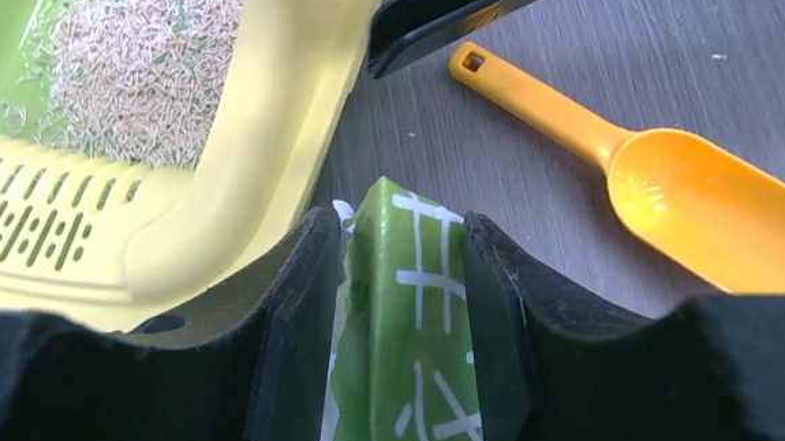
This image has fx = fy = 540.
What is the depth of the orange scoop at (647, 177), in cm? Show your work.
Physical size ≈ 5.3 cm
Endpoints: (623, 222), (674, 130)
Size in the image = √((674 − 623)² + (222 − 130)²) = 105 px
Distance = focal length × physical size ÷ size in the image = 540 × 5.3 ÷ 105 = 27.3 cm
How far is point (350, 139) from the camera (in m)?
0.33
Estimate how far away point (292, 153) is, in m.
0.24
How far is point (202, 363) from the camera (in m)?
0.05
